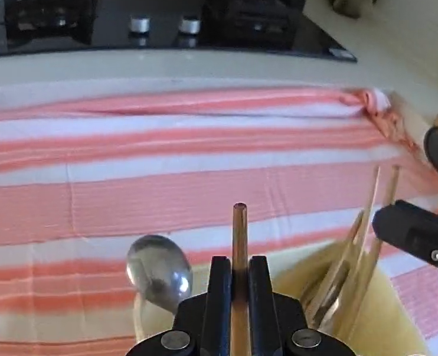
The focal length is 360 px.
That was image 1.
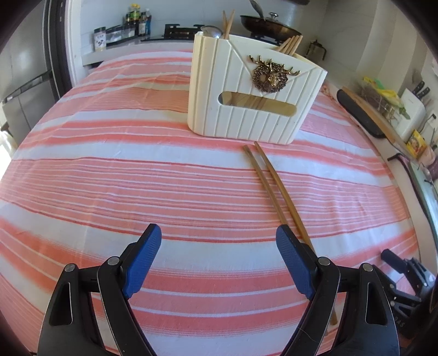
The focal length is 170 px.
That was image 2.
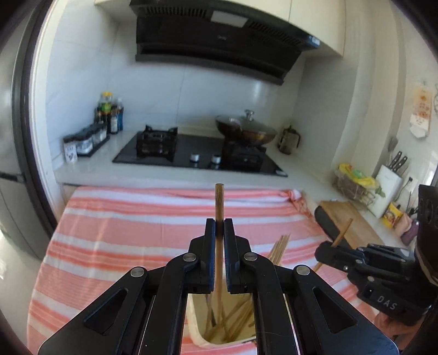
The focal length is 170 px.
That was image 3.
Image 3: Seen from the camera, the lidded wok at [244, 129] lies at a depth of 67.1 centimeters.
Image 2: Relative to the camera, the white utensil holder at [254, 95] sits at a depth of 16.7 centimeters.
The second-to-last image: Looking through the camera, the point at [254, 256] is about 13.1 centimeters away.
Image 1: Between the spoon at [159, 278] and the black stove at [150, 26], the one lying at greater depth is the black stove.
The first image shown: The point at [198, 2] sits 76.9 centimeters from the camera.
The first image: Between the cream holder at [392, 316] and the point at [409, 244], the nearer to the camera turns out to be the point at [409, 244].
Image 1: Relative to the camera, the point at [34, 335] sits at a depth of 26.3 centimeters.
